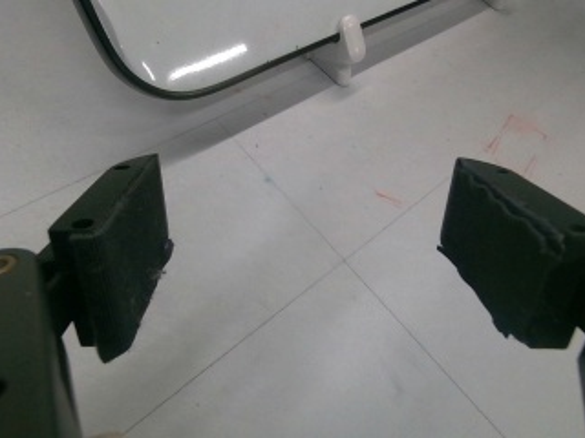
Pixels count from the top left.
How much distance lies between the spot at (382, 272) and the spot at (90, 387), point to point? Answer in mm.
Approx. 116 mm
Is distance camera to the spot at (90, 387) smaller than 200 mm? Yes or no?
Yes
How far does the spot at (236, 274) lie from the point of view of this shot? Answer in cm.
Approx. 15.5 cm
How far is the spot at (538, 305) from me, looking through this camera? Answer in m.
Approx. 0.078 m
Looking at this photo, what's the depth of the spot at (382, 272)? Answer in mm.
Approx. 169 mm
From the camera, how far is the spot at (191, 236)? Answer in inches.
Approx. 6.3 in
